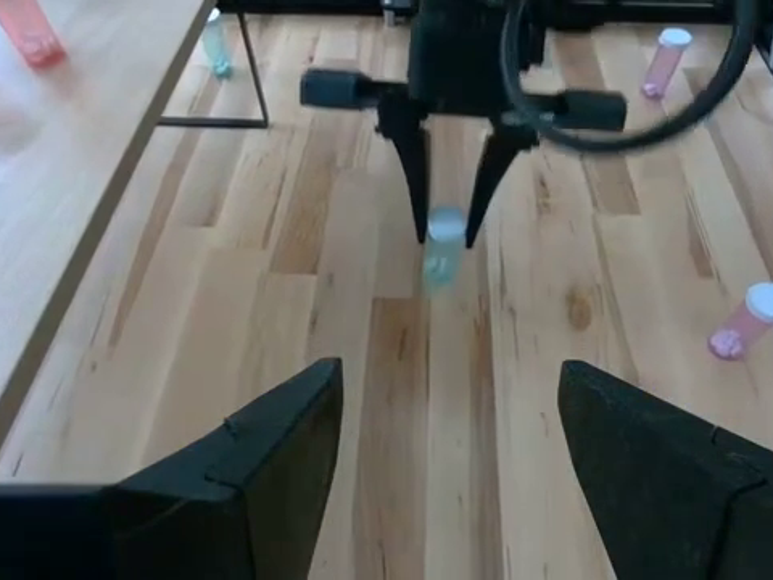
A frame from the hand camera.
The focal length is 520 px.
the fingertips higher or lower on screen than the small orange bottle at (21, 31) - lower
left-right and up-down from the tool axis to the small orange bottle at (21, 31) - 236 mm to the left, 96 mm up
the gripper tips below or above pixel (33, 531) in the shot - above
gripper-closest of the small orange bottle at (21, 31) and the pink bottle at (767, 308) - the pink bottle
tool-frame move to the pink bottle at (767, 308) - 203 mm to the right, 60 mm down, 197 mm forward
